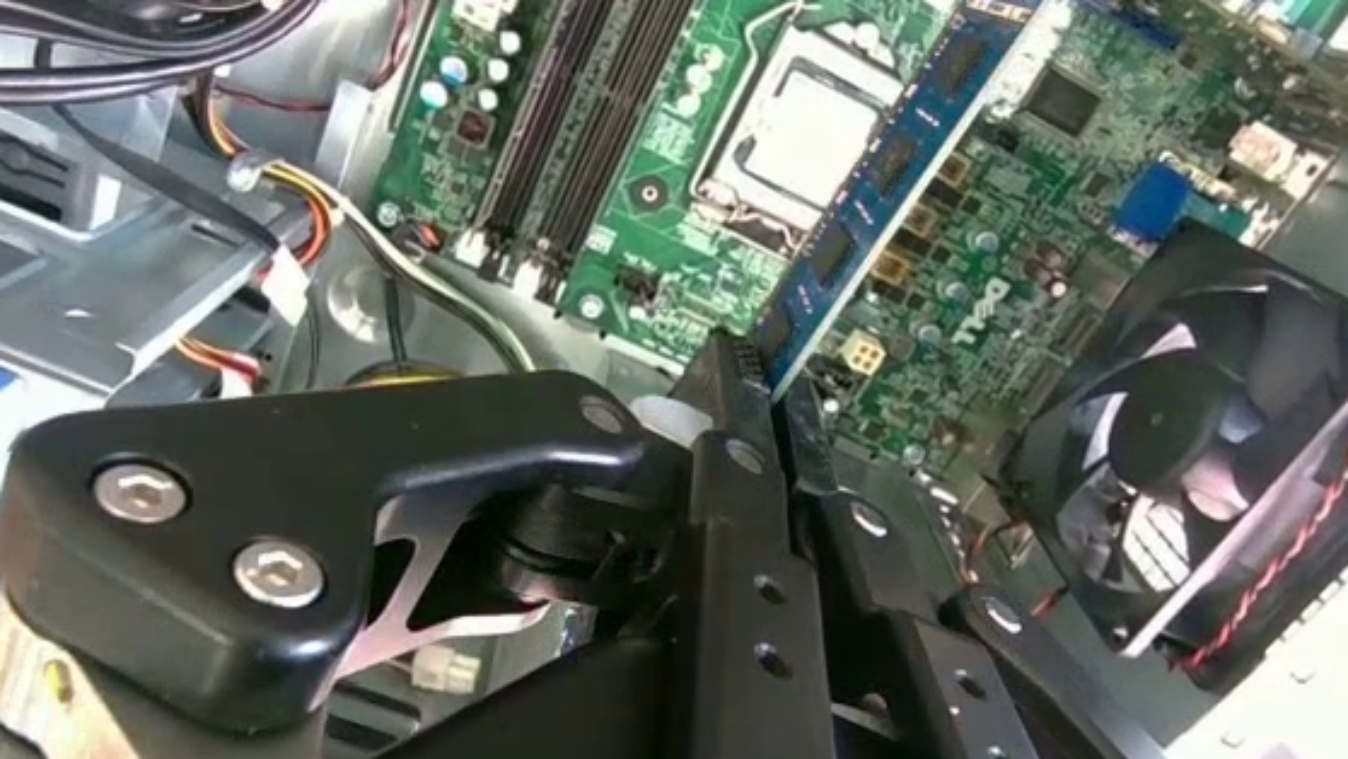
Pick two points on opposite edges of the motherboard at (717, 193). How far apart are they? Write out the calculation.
Actual span ≈ 28.4 cm
Opposite edges: (378, 193), (1310, 193)
Apparent span = 1310 - 378 = 932 px
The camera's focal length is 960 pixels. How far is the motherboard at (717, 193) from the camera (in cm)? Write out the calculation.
Distance from the camera = focal length * actual span / apparent span = 960 * 28.4 / 932 = 29.3 cm
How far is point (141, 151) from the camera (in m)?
0.25
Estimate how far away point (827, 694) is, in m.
0.09
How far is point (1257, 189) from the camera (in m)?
0.29
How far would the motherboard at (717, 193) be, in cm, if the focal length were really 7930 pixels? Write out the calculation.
Distance from the camera = focal length * actual span / apparent span = 7930 * 28.4 / 932 = 241.6 cm
